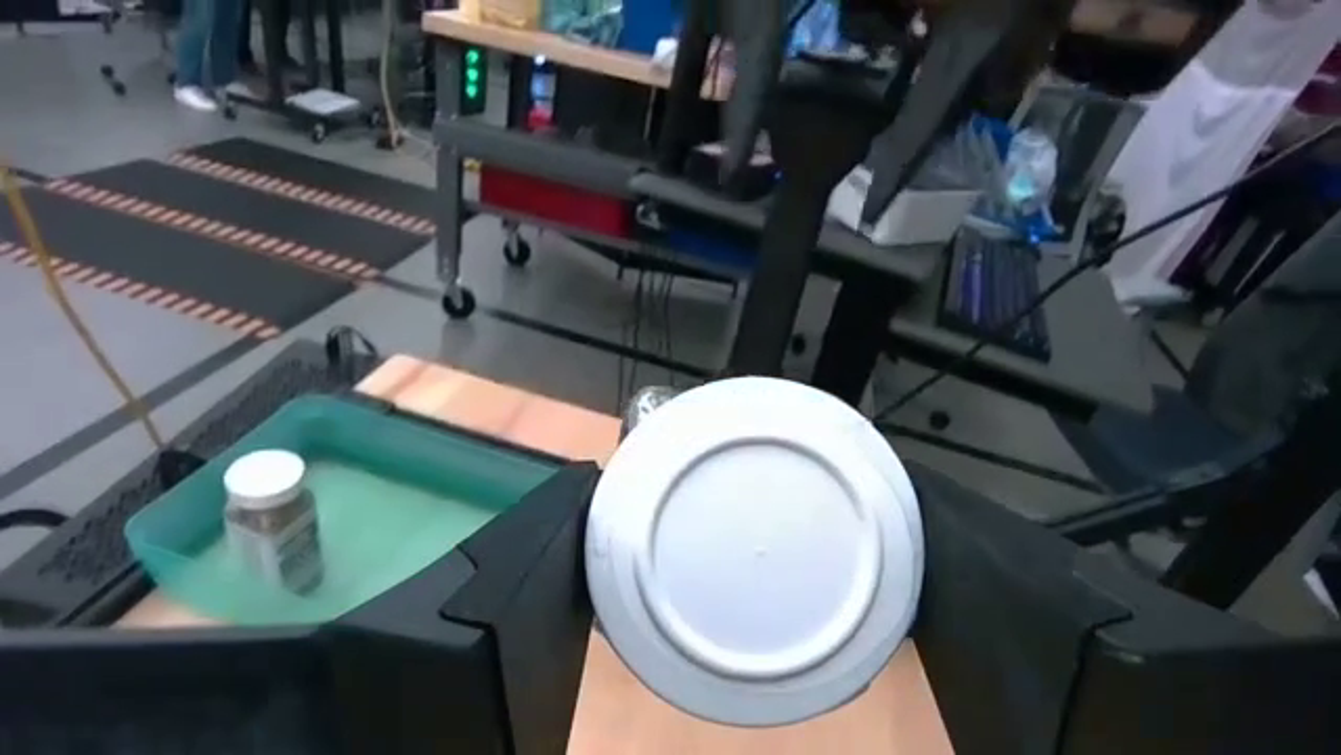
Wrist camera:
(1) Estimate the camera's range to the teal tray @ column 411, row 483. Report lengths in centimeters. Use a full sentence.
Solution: Looking through the camera, the teal tray @ column 411, row 483 is about 60.2 cm away.
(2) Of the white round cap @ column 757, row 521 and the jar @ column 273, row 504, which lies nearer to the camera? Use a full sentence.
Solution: Between the white round cap @ column 757, row 521 and the jar @ column 273, row 504, the one closer to the camera is the white round cap.
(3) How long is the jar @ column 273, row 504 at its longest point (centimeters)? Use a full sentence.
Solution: Physically, the jar @ column 273, row 504 is about 9.3 cm in length.
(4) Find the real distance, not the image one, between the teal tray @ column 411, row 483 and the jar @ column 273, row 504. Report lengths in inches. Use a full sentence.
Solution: The straight-line distance between the teal tray @ column 411, row 483 and the jar @ column 273, row 504 is 6.7 in.
